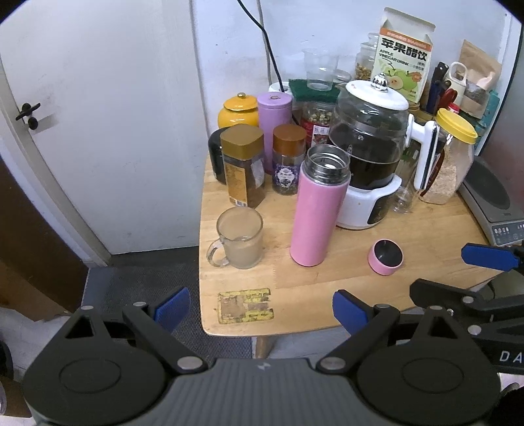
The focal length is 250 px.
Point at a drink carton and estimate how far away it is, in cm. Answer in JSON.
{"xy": [404, 56], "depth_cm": 30.2}
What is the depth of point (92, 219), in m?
0.90
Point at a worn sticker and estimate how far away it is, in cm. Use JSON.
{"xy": [246, 305], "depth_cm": 37.0}
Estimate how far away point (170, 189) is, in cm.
83.6
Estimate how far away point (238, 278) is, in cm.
39.9
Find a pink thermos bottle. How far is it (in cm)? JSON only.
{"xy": [316, 210], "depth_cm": 29.8}
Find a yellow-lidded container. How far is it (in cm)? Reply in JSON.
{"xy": [450, 157], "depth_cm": 40.2}
